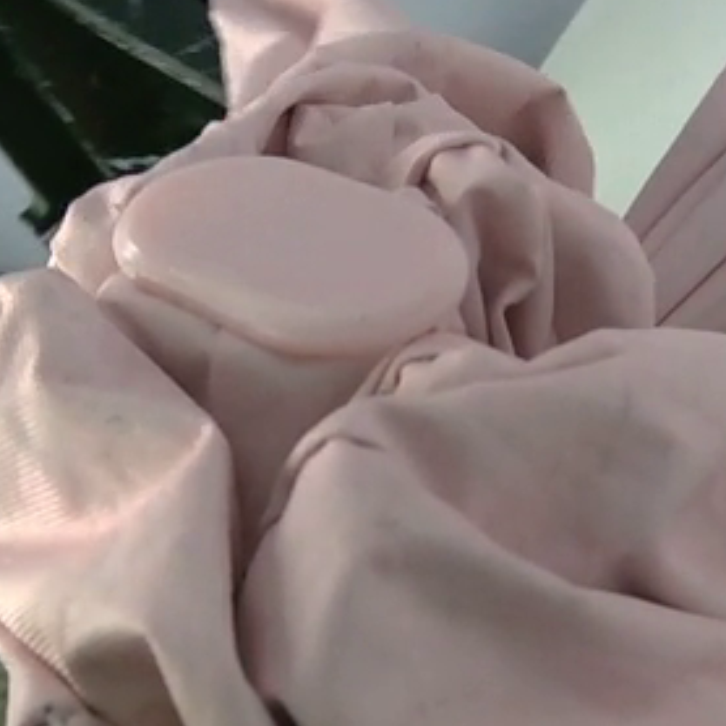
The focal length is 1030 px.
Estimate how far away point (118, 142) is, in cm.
19.4
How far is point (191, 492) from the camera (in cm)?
7.2
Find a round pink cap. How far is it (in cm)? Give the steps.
Position in the image: (291, 254)
Edges: (134, 211), (457, 307)
Size in the image = √((457 - 134)² + (307 - 211)²) = 337 px
Actual size ≈ 2.9 cm
Depth = focal length × actual size / size in the image = 1030 × 2.9 / 337 = 8.9 cm
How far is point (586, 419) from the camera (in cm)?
7.3
